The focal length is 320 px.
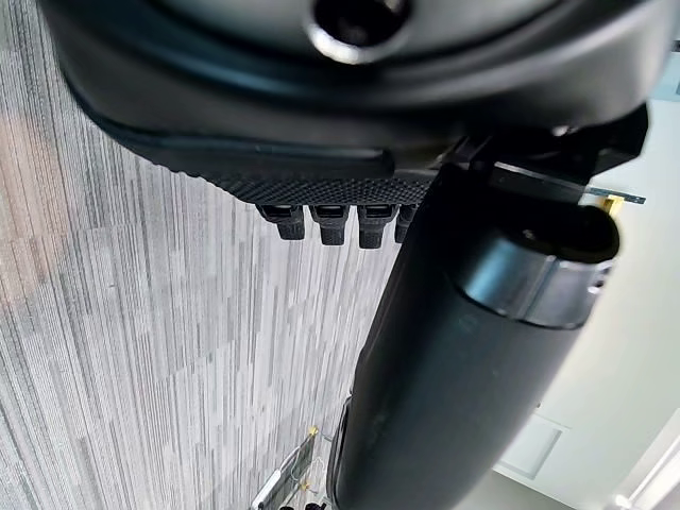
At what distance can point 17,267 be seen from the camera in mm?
552

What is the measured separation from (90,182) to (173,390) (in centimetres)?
63.1

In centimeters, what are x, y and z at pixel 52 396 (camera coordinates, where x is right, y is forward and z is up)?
(-63.6, 66.6, -27.0)

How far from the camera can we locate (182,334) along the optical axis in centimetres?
92.6

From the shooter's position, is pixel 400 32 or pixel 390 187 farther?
pixel 390 187

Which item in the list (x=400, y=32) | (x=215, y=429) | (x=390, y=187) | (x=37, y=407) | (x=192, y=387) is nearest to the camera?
(x=400, y=32)

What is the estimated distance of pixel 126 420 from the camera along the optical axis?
842 millimetres

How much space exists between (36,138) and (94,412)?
613mm

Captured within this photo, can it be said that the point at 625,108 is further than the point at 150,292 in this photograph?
No

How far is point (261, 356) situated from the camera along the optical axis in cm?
131.6

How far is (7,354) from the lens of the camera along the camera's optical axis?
575 mm

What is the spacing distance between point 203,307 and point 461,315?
3.399 feet

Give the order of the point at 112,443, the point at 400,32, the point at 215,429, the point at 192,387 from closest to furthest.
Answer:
the point at 400,32, the point at 112,443, the point at 192,387, the point at 215,429

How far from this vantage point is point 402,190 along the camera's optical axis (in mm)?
85

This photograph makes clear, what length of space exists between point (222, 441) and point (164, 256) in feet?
2.71

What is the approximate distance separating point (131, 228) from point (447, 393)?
33.04 inches

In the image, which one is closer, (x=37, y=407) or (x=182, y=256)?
(x=37, y=407)

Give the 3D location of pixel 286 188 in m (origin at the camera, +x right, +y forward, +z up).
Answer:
(-0.019, 0.087, 0.022)

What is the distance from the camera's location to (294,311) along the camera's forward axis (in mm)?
1437

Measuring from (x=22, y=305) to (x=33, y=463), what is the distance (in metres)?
0.36

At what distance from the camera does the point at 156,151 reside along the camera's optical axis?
60 millimetres

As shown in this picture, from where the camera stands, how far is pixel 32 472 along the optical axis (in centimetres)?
66.3

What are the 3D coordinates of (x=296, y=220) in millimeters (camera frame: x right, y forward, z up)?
(-30, 164, 24)
